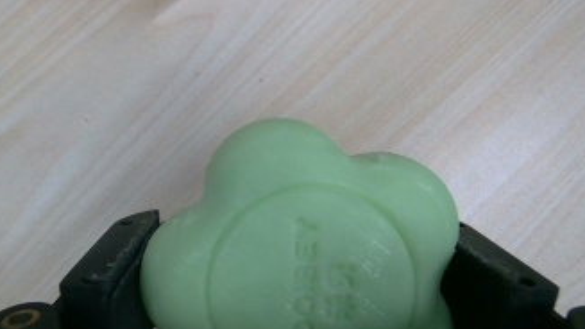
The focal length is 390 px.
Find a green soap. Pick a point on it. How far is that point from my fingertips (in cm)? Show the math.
Where the fingertips would meet: at (287, 235), depth ≈ 11.2 cm
Green soap: at (292, 269), depth ≈ 7.0 cm
Ahead = object depth - fingertip depth = 7.0 - 11.2 = -4.2 cm
Right of the fingertips ≈ -0.3 cm
Down from the fingertips ≈ 0.4 cm
Total distance = √(ahead² + right² + down²) = √((-4.2)² + (-0.3)² + 0.4²) = 4.2 cm
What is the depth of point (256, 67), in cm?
15.5
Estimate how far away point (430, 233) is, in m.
0.073
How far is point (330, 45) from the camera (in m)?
0.156
